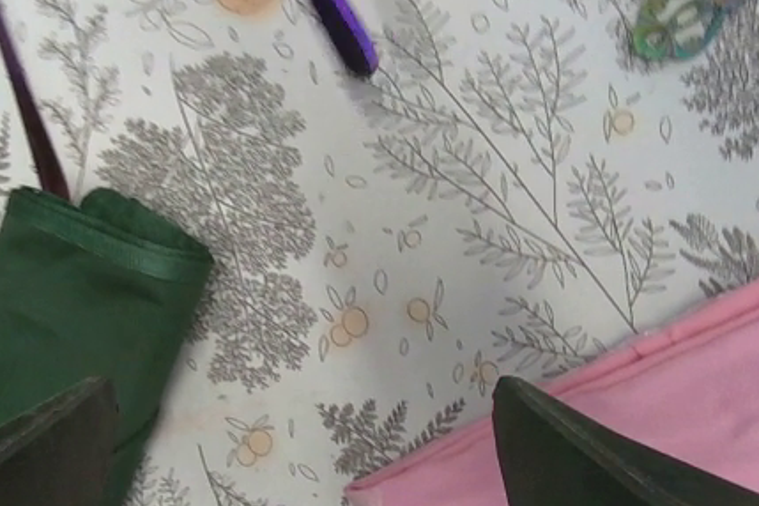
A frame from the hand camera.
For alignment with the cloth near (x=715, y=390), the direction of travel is right.
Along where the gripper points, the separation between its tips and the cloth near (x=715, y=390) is 4.0 cm.
